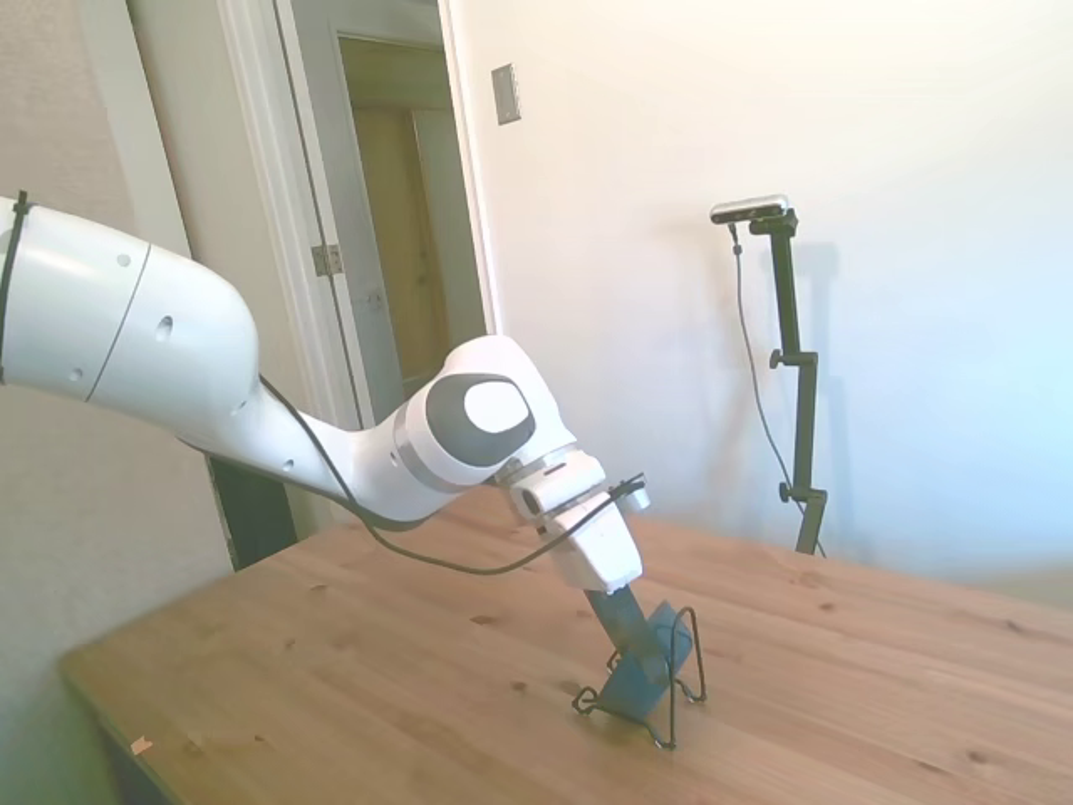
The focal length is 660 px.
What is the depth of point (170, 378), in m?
0.400
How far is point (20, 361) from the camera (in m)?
0.369
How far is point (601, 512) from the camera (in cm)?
53.3
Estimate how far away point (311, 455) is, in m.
0.552
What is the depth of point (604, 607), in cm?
63.5
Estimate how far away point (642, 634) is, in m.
0.564
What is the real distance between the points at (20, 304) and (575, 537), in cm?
38.8
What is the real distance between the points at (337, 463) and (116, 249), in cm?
24.4
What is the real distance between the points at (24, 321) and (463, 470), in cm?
29.5
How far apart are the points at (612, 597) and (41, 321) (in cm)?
44.4
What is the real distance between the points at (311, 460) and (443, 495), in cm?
11.4
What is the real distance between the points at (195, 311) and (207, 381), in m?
0.044
